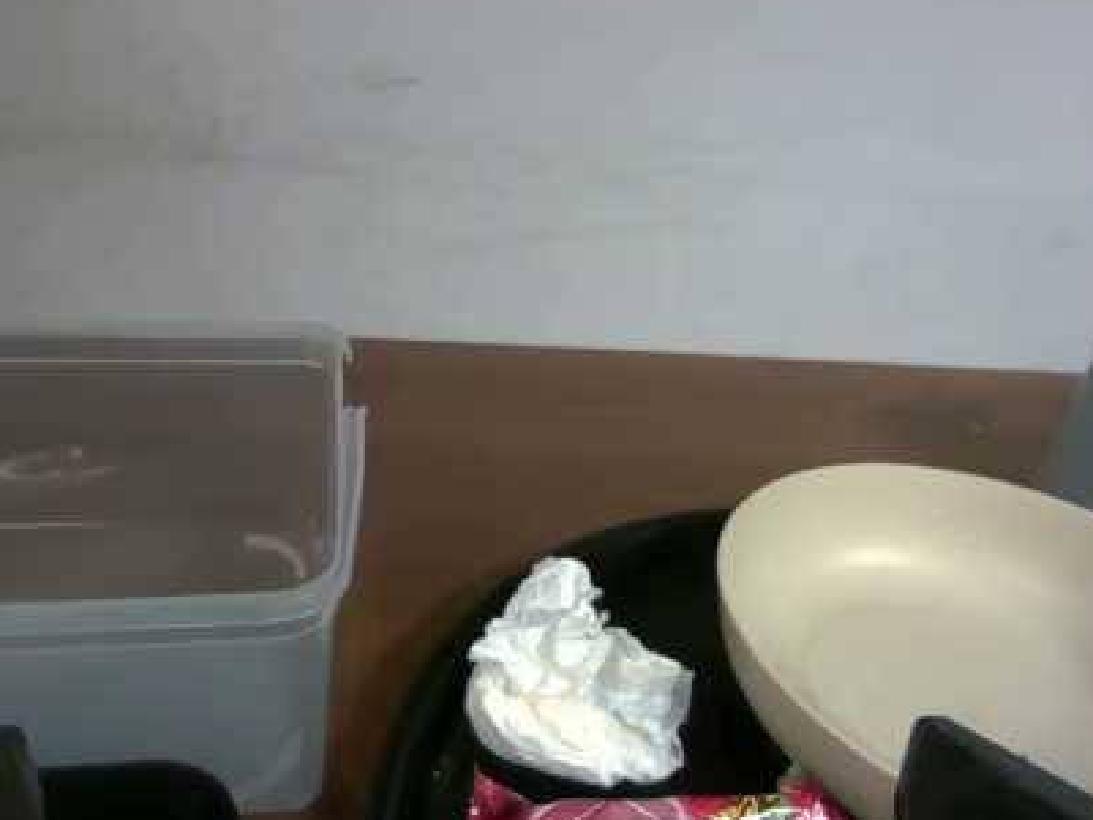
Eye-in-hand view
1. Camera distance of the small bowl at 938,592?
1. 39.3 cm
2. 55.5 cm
1. 39.3 cm
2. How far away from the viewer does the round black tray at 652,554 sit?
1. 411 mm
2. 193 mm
1. 411 mm
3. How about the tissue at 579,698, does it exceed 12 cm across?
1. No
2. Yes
1. No
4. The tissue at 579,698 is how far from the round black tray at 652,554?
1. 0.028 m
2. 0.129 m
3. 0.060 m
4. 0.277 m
2. 0.129 m
